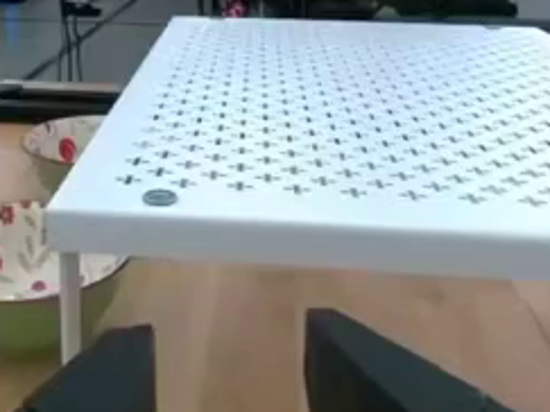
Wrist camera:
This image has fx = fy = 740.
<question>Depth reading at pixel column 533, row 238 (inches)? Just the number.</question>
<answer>7.9</answer>
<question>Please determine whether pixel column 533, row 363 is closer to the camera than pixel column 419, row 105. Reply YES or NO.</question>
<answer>NO</answer>
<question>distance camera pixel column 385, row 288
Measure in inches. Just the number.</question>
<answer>19.1</answer>
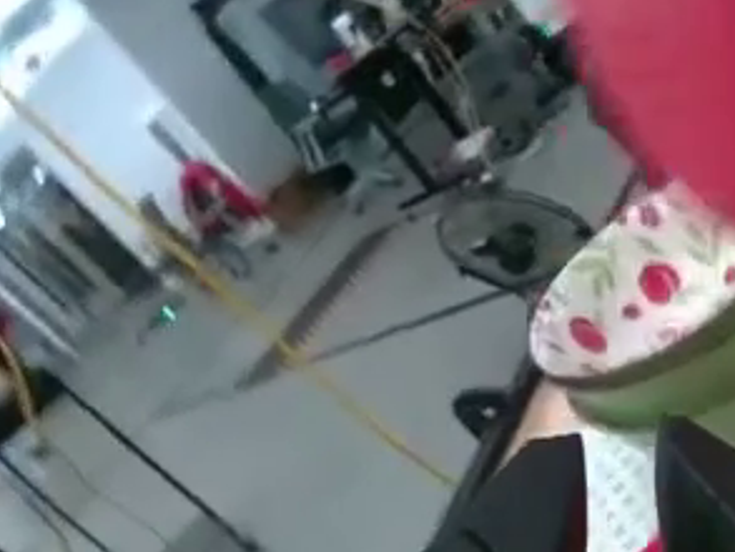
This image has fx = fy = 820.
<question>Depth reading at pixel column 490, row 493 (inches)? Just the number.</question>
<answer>3.2</answer>
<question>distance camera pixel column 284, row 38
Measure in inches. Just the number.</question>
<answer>182.0</answer>
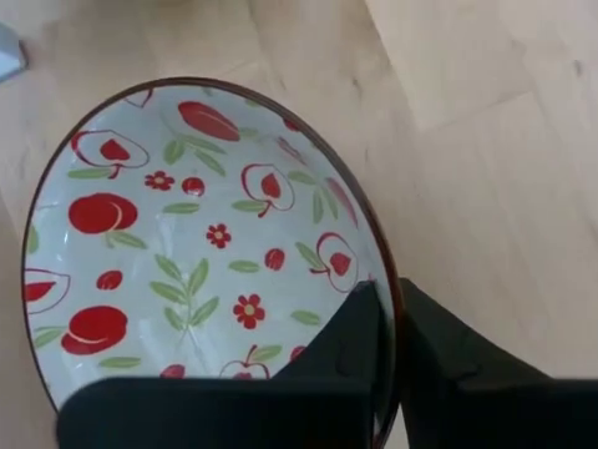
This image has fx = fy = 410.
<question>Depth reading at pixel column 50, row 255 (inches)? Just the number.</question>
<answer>5.9</answer>
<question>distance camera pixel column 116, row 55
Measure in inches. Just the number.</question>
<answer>7.2</answer>
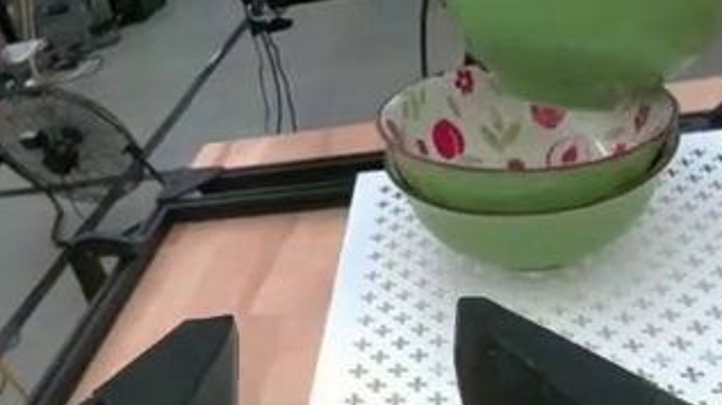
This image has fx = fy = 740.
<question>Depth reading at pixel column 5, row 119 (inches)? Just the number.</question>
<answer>97.4</answer>
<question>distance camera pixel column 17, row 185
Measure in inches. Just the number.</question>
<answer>121.6</answer>
